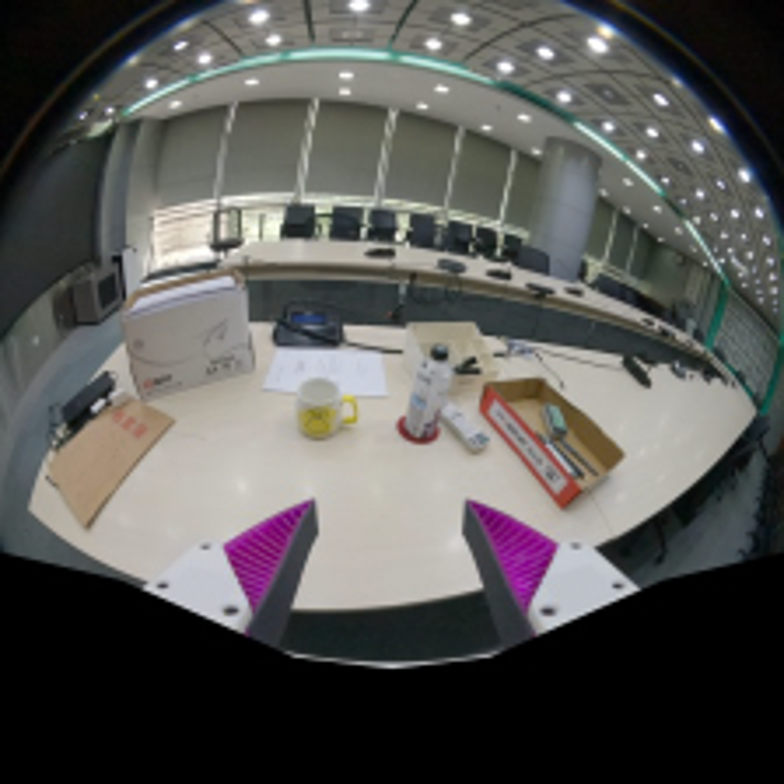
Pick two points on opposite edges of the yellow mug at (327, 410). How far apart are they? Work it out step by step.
Physical span ≈ 10.9 cm
Edge pixels: (327, 379), (327, 435)
Span in the image = 435 - 379 = 56 px
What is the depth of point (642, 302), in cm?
515.0
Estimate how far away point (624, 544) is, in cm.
134.8
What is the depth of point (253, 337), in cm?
85.7
